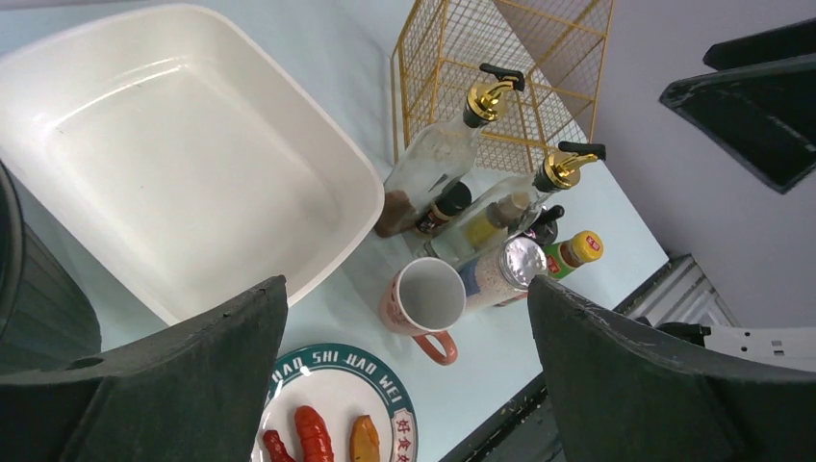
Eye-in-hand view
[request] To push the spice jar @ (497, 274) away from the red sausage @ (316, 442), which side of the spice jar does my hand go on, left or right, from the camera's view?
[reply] Left
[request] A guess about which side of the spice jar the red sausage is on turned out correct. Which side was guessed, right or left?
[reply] Left
